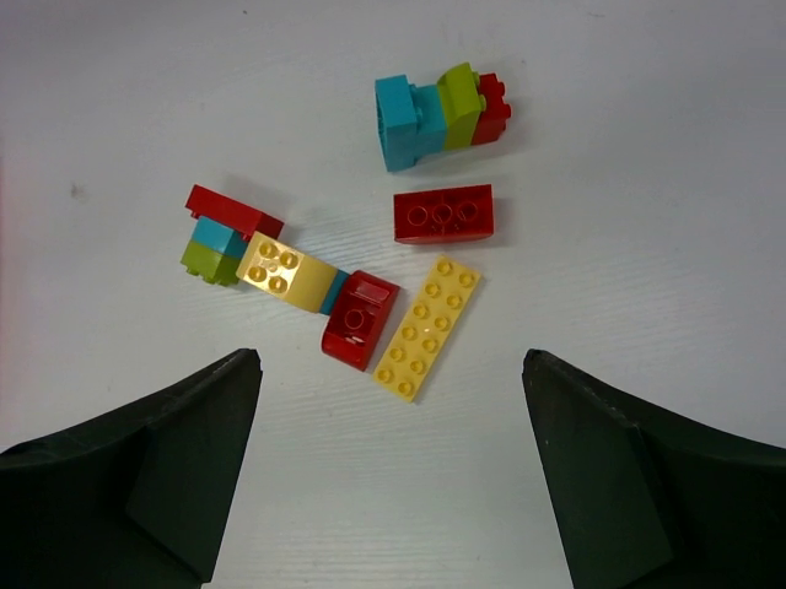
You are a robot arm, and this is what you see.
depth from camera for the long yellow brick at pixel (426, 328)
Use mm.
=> About 312 mm
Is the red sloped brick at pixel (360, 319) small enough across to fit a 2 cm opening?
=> No
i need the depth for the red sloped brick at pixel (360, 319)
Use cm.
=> About 31.5 cm
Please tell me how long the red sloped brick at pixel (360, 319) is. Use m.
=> About 0.057 m
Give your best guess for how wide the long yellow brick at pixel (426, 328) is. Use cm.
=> About 3.1 cm
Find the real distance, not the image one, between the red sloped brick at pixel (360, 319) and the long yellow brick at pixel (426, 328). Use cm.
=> About 4.3 cm
